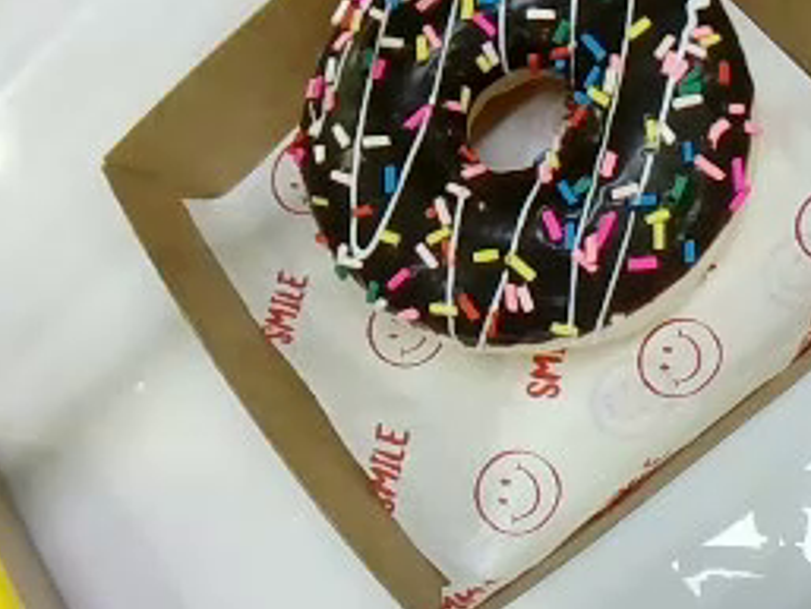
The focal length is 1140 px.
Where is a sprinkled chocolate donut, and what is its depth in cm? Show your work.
Location: (538, 254)
Endpoints: (307, 178), (749, 74)
Size in pixels = √((749 − 307)² + (178 − 74)²) = 454 px
True size ≈ 9.0 cm
Distance from the camera = focal length × true size / size in pixels = 1140 × 9.0 / 454 = 22.6 cm
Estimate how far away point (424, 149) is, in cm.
21.9
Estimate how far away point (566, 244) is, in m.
0.211
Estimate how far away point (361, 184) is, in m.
0.219
